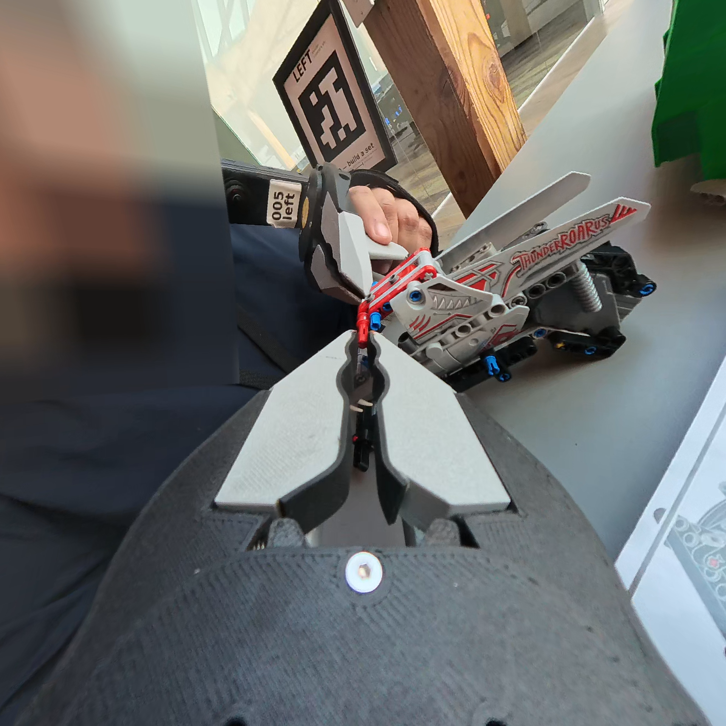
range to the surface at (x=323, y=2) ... 23 in.
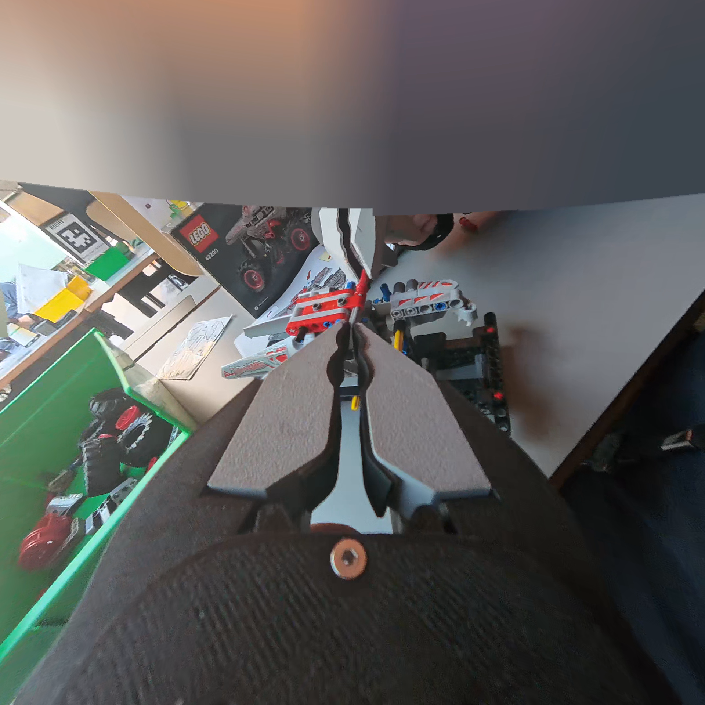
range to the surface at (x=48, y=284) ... 62 in.
